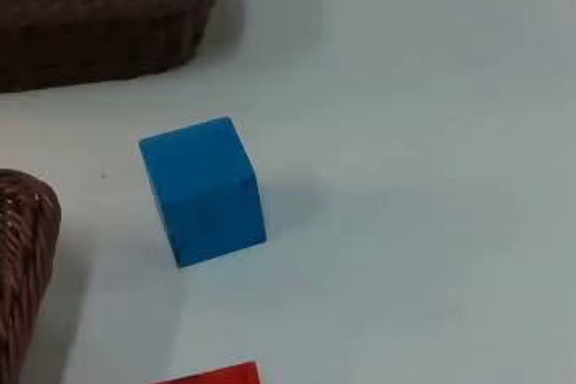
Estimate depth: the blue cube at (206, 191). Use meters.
0.482 meters
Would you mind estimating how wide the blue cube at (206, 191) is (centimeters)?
4.7 centimeters
